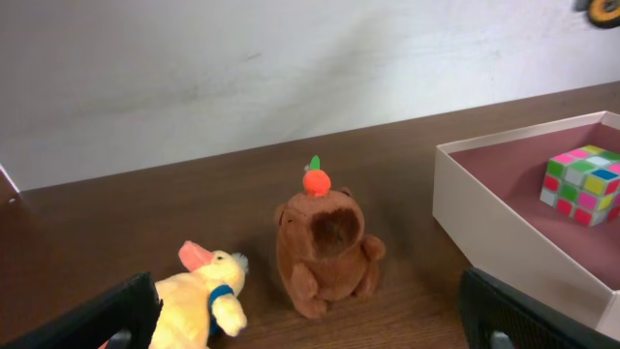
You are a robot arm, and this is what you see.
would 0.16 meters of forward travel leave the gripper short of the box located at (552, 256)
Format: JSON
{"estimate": false}
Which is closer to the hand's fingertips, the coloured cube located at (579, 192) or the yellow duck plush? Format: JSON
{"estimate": "yellow duck plush"}
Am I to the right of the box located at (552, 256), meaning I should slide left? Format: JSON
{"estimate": false}
